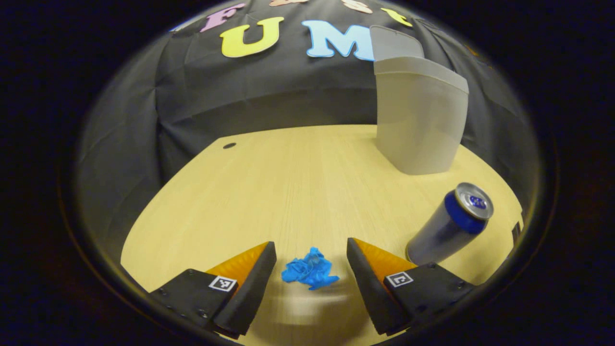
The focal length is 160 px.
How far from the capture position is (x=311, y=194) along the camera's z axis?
11.10 inches

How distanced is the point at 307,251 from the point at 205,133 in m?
0.83

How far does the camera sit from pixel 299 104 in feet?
2.06

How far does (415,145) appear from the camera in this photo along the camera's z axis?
10.19 inches

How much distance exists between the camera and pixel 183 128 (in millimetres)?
628

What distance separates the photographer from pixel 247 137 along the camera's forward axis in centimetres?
63.2

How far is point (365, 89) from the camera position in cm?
56.9

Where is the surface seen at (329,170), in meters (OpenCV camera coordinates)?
(0.052, -0.019, 0.347)

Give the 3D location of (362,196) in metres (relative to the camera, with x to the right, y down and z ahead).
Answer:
(0.102, 0.039, 0.264)

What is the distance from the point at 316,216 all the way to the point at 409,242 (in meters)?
0.15

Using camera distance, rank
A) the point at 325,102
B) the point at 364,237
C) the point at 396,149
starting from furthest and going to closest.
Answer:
the point at 325,102 > the point at 396,149 > the point at 364,237

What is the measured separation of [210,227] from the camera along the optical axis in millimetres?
223

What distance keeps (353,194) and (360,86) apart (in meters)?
0.61

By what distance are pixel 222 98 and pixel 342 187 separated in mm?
718

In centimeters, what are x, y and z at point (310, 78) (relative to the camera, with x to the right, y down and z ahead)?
(1.6, -49.8, 55.0)

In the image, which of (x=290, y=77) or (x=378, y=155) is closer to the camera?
(x=378, y=155)

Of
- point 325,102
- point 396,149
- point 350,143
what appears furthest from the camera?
point 325,102

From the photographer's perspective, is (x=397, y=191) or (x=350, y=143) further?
(x=350, y=143)

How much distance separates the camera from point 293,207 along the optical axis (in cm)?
25.9

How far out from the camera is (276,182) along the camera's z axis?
1.067 feet

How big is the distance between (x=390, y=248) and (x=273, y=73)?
0.78m

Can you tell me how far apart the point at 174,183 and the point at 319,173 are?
0.46m

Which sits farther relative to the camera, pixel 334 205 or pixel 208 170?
pixel 208 170
